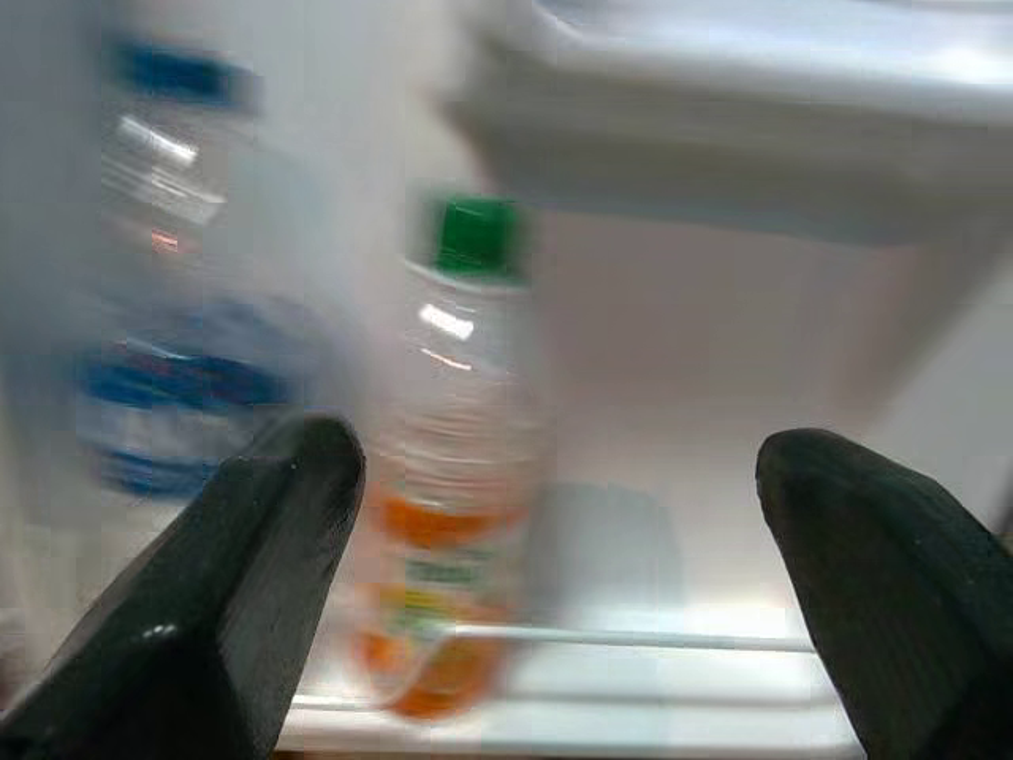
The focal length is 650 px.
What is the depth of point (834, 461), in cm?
8.1
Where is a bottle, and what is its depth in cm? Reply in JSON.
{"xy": [459, 452], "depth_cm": 20.3}
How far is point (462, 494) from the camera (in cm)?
20.5
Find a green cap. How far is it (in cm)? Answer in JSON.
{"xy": [477, 225], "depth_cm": 18.5}
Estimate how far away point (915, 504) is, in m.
0.072
